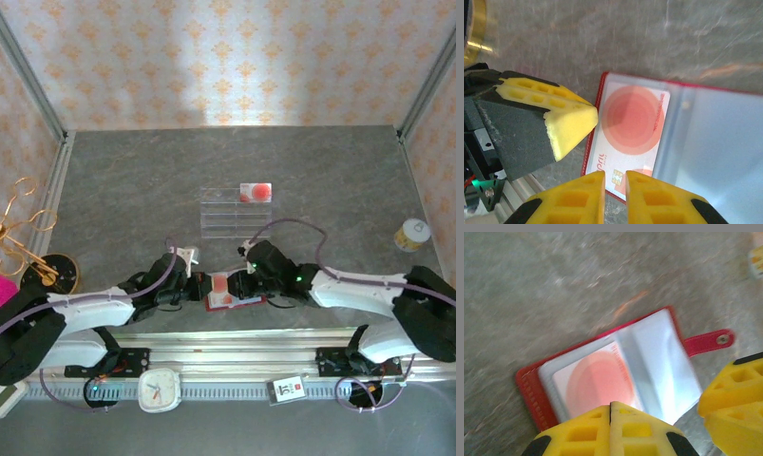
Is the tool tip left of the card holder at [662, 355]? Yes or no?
yes

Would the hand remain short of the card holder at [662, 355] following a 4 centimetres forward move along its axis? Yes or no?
yes

